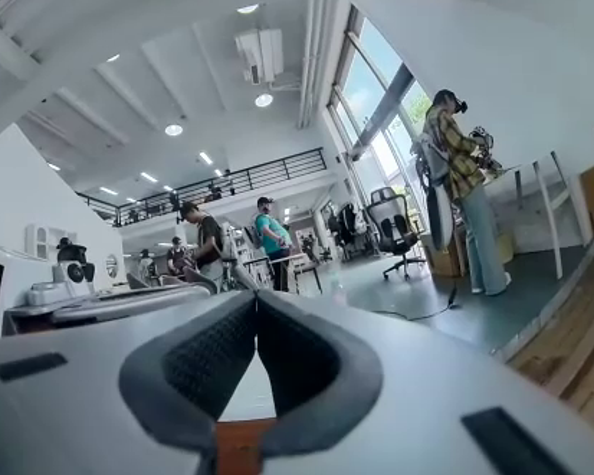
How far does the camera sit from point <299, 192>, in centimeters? 644.0 cm
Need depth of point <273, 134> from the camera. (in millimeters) 6368 mm
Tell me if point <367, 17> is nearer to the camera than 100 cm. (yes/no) No
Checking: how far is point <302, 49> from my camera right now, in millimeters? 4032 mm
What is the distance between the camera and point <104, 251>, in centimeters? 356.7 cm
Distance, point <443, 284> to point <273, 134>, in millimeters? 6140 mm
